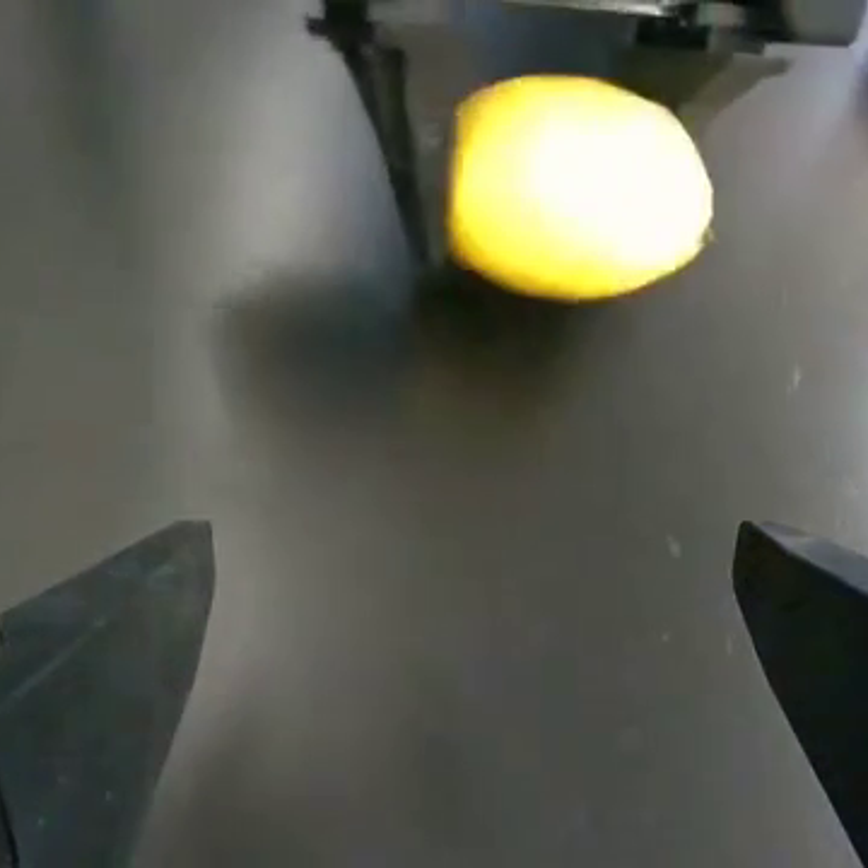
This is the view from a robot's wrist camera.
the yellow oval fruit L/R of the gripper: right
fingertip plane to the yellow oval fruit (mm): 124
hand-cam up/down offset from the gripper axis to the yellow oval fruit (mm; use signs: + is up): 43
